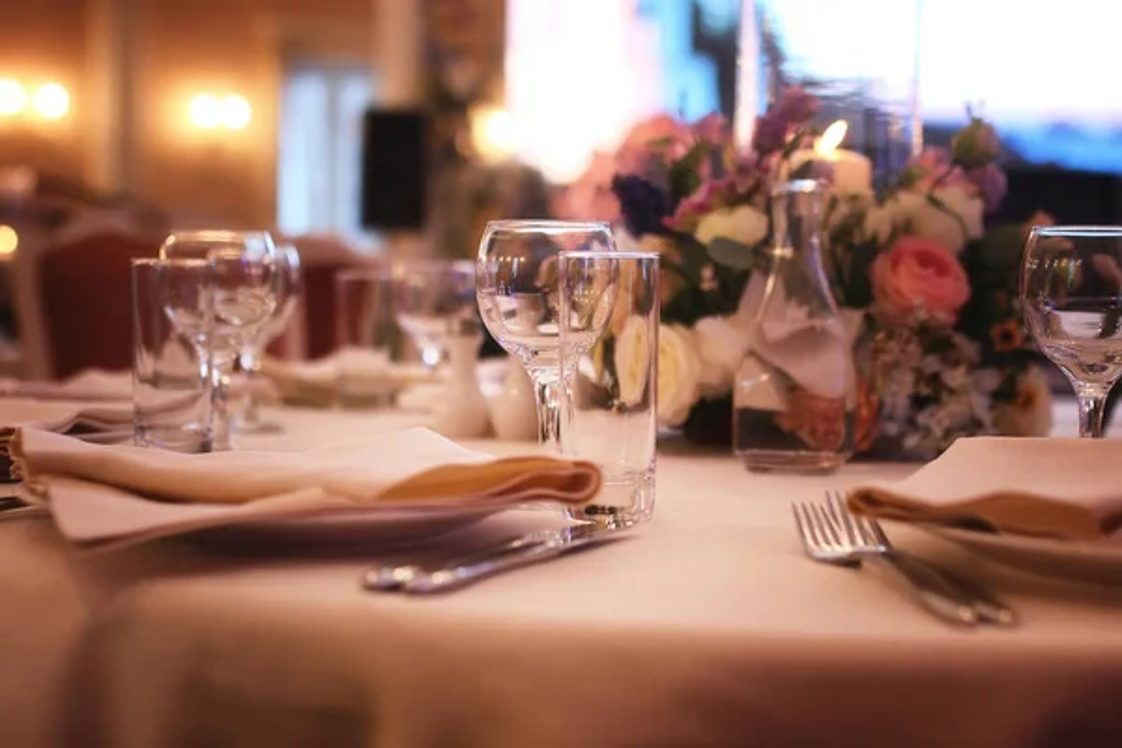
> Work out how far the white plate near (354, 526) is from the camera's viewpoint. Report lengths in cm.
Looks like 96.0 cm.
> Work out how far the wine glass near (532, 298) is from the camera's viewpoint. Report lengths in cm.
Looks like 109.9 cm.
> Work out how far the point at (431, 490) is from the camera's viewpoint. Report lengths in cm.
Looks like 97.5 cm.
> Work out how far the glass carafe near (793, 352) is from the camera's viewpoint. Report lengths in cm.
Looks like 130.1 cm.
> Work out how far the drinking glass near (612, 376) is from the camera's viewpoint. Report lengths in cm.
Looks like 108.0 cm.
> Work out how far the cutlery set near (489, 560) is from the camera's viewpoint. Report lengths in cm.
Looks like 94.1 cm.
